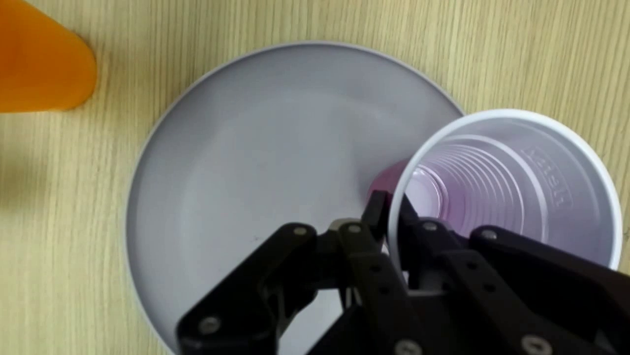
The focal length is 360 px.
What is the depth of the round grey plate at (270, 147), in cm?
25.6
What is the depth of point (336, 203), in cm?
26.3
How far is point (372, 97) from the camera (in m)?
0.257
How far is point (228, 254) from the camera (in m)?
0.264
